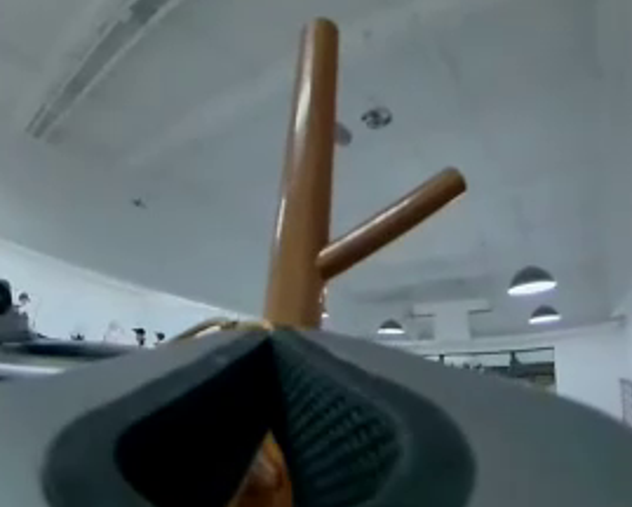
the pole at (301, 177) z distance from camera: 0.22 m
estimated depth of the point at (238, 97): 2.90 m
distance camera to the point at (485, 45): 2.26 m
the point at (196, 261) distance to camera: 5.50 m
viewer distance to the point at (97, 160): 4.11 m
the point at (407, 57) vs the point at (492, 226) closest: the point at (407, 57)
